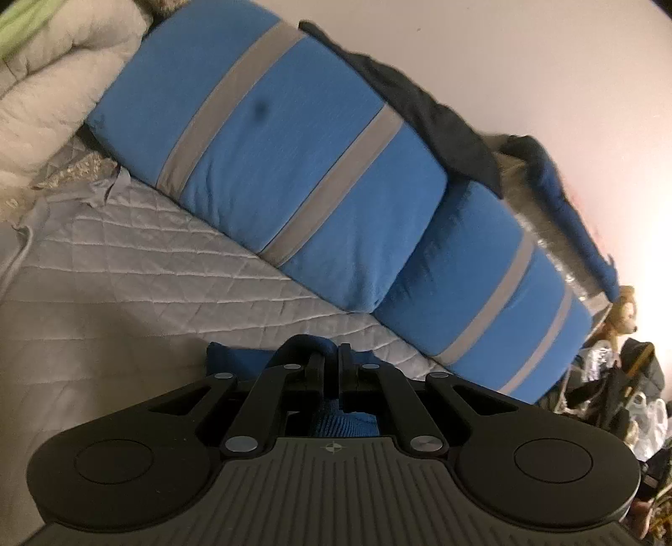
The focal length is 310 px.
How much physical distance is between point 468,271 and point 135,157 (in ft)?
1.840

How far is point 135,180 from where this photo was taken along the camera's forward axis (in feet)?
1.247

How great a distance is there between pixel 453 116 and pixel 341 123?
29.5cm

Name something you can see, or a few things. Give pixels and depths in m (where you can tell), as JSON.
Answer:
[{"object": "blue garment", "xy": [235, 357]}, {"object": "wall", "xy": [504, 63], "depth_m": 0.570}]

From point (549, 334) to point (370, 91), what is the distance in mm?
621

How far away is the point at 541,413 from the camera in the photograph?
0.063m

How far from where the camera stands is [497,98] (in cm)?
62.6

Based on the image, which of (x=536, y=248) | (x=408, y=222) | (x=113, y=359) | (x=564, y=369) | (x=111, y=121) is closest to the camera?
(x=113, y=359)

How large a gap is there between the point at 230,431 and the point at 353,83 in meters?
0.460

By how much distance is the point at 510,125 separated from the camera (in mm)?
658

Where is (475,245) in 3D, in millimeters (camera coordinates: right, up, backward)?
(249, 61, -502)

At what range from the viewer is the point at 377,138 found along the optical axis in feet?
1.377

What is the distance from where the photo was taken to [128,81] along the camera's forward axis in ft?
0.940

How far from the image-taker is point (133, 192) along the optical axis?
37.0cm

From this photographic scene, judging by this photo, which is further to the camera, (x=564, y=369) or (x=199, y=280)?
(x=564, y=369)

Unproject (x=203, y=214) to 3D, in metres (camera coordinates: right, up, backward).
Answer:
(-0.188, 0.096, -0.422)

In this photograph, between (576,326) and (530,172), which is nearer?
(530,172)

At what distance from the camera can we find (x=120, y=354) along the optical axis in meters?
0.230
